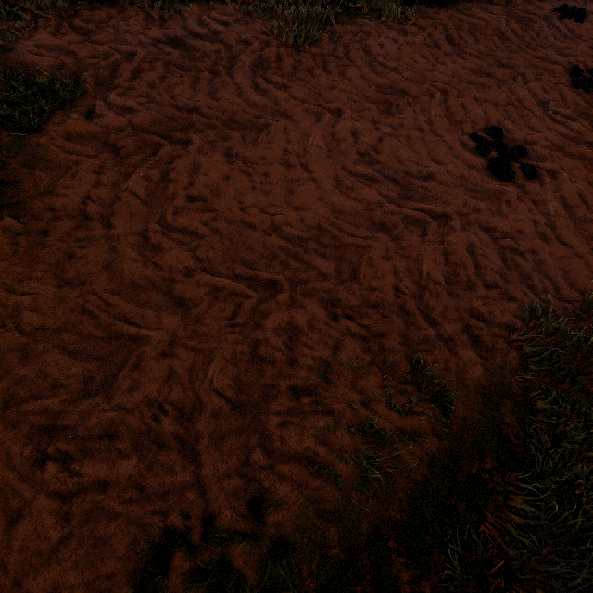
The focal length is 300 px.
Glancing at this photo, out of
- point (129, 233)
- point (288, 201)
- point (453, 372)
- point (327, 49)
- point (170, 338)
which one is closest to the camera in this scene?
point (170, 338)

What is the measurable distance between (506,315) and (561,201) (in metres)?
1.47

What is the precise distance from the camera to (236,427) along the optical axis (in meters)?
1.30

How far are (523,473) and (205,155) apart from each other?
104 inches

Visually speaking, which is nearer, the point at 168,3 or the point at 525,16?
the point at 168,3

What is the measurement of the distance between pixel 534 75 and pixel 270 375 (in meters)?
4.94

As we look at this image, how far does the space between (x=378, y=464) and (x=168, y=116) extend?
2.80m

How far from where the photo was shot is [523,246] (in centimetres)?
208

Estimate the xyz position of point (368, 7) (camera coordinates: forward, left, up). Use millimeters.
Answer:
(3967, -961, 3861)

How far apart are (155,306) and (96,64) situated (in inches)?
99.2

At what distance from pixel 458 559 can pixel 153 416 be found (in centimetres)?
134

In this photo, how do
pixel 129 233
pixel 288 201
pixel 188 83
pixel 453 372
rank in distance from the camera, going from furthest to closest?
pixel 188 83 > pixel 288 201 > pixel 129 233 > pixel 453 372

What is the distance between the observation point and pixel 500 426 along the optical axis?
1.44 m

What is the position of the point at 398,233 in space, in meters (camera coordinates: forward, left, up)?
(2.03, -0.70, 0.43)

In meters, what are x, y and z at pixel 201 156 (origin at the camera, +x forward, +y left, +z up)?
(2.14, 0.68, 1.01)

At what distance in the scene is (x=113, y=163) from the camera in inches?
79.5

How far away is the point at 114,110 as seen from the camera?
2307mm

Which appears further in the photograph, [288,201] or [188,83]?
[188,83]

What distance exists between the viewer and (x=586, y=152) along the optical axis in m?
2.87

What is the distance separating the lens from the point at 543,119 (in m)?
3.12

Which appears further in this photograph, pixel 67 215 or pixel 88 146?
pixel 88 146

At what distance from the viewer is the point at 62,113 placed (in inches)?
87.3

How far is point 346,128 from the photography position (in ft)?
8.33
